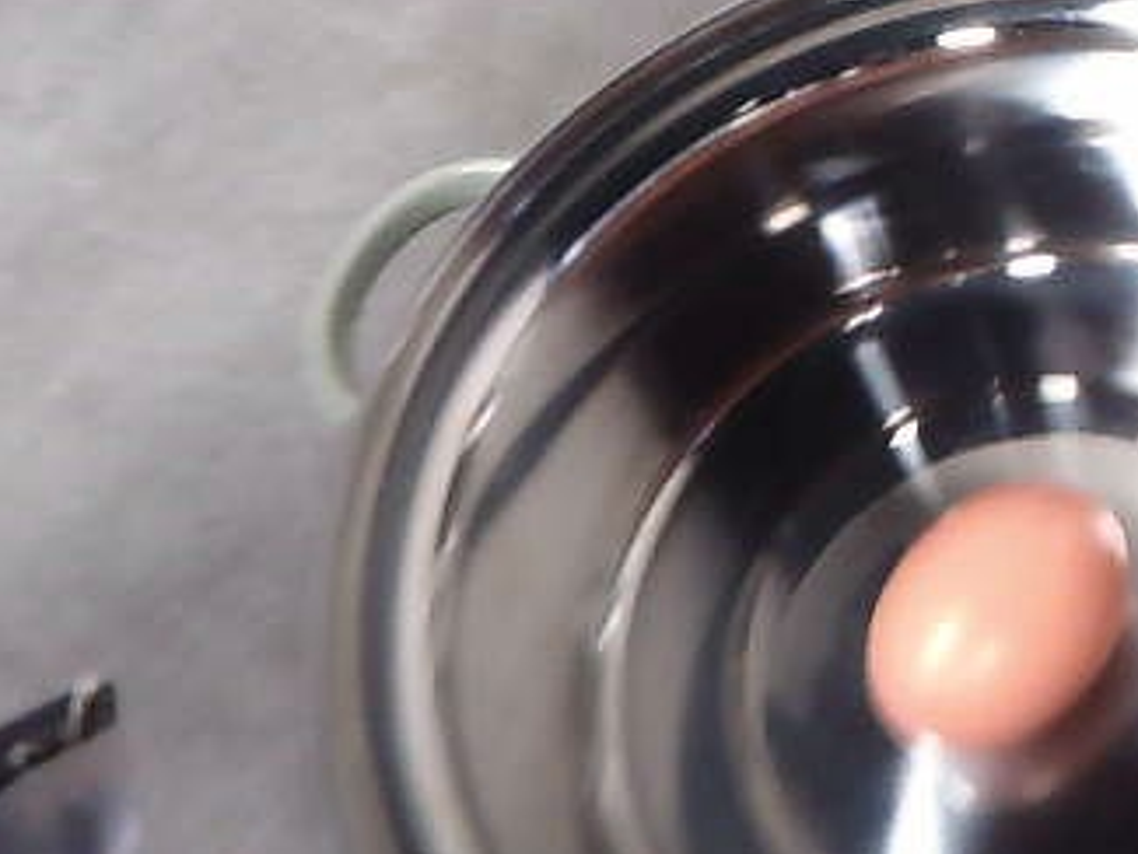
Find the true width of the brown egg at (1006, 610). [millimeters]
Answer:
About 45 millimeters across.
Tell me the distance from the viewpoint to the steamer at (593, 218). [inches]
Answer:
Somewhere near 12.6 inches.
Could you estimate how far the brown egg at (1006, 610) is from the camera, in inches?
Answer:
Looks like 11.7 inches.
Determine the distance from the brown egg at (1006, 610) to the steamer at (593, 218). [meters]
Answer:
It's about 0.112 meters.
